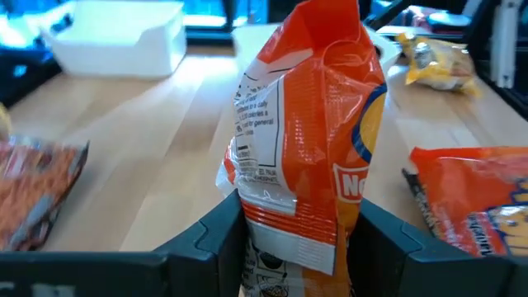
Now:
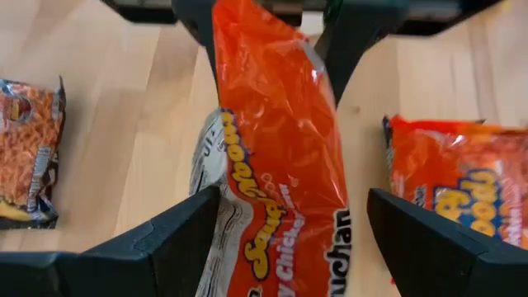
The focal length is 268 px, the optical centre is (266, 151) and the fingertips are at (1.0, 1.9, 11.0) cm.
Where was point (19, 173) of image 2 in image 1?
[11, 217]
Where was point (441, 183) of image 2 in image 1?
[492, 202]
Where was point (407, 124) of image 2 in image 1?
[429, 153]
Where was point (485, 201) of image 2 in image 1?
out of view
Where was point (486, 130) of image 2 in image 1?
[514, 151]
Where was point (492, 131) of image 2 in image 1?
[522, 151]
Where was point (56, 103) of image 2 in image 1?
[76, 159]
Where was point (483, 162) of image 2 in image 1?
[527, 170]
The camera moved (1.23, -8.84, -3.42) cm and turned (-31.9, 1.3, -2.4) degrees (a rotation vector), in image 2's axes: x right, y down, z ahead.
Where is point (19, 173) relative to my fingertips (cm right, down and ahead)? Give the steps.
In image 1: (11, 217)
Lens distortion: small
With the camera's turn undone = (11, 217) rotated by (31.9, -1.3, 2.4) degrees = (-9, 51)
Disparity in y = 51 - 173 = -122 px
Pixels from centre = 51 - 151 = -100 px
Depth = (focal length · move down - pixels from centre · move ahead) / disparity = (268 · (-8.84) - (-100) · (-3.42)) / (-122) = (-2369.12 - 342) / (-122) = -2711.12 / (-122) = 22.2 cm
Right of the camera ≈ -20.8 cm
Down from the camera ≈ 1.9 cm
Offset = (right, down, depth) - fingertips = (-20.8, 1.9, 22.2) - (1.0, 1.9, 11.0) = (-21.8, 0.0, 11.2) cm
Between the fingers? no
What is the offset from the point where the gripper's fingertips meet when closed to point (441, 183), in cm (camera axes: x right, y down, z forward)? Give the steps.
In image 1: (492, 202)
Lens distortion: small
With the camera's turn undone = (492, 202) rotated by (31.9, -1.3, 2.4) degrees = (492, 58)
Disparity in y = 58 - 183 = -125 px
Pixels from centre = 58 - 151 = -93 px
Depth = (focal length · move down - pixels from centre · move ahead) / disparity = (268 · (-8.84) - (-93) · (-3.42)) / (-125) = (-2369.12 - 318.06) / (-125) = -2687.18 / (-125) = 21.5 cm
Right of the camera ≈ 14.2 cm
Down from the camera ≈ 2.6 cm
Offset = (right, down, depth) - fingertips = (14.2, 2.6, 21.5) - (1.0, 1.9, 11.0) = (13.2, 0.7, 10.5) cm
Between the fingers? no
